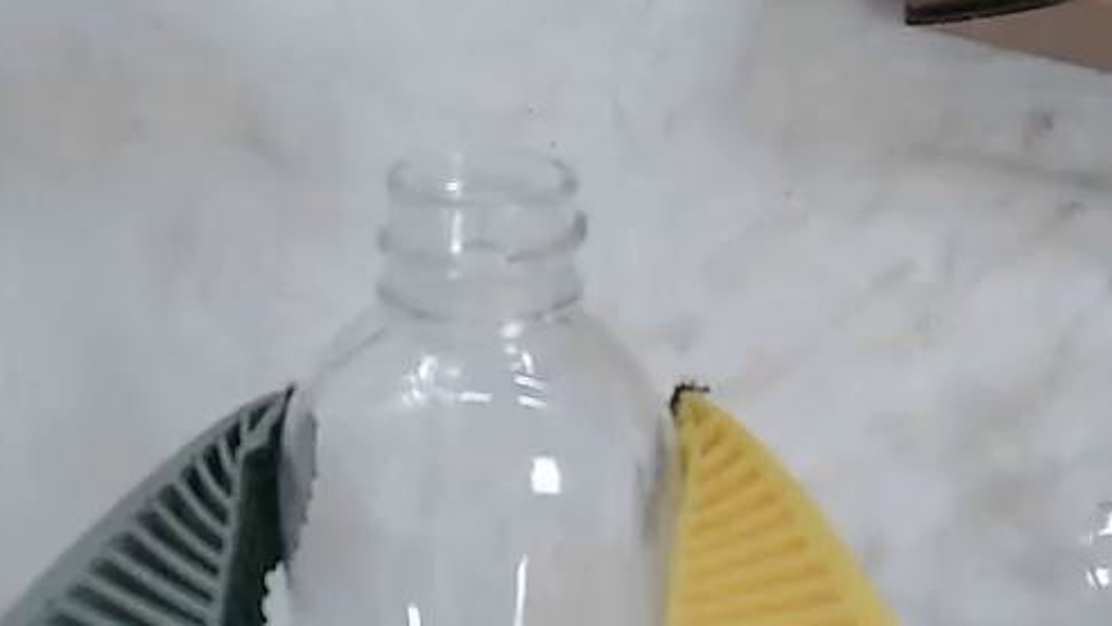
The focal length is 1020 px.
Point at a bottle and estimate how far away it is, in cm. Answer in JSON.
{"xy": [432, 489], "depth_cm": 11.2}
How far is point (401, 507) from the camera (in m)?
0.112
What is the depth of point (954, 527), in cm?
19.6
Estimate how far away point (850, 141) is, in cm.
18.6
